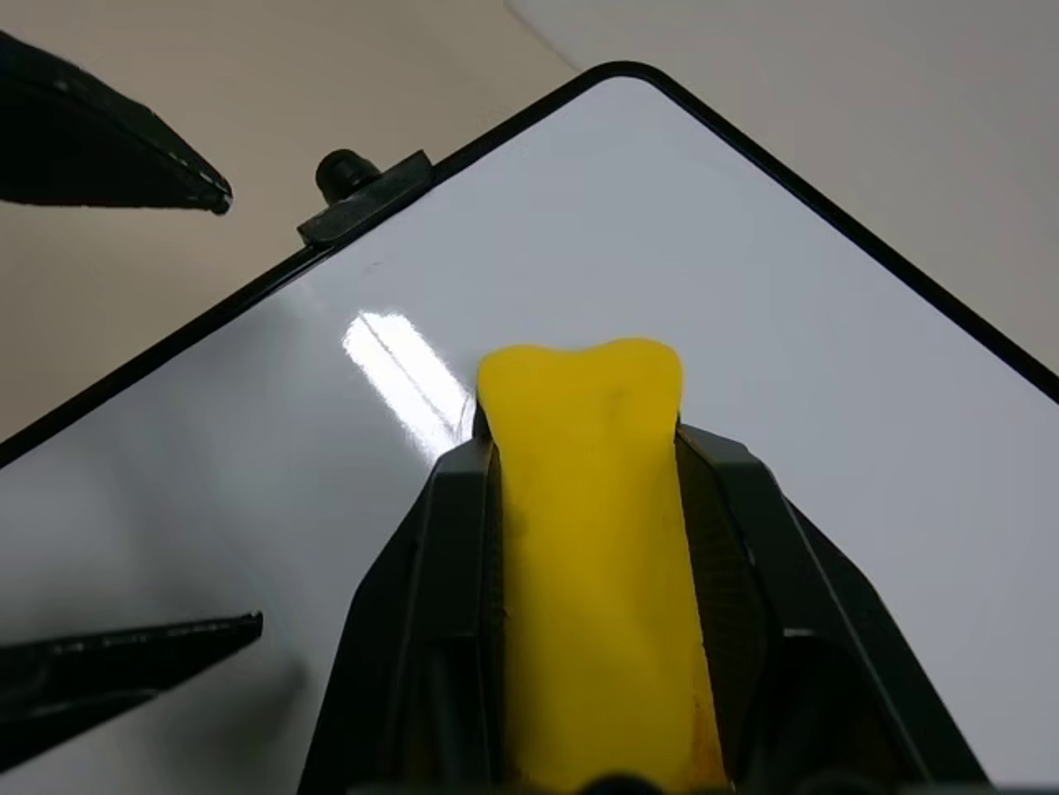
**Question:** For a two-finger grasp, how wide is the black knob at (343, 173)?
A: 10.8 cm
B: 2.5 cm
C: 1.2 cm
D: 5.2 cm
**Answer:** C

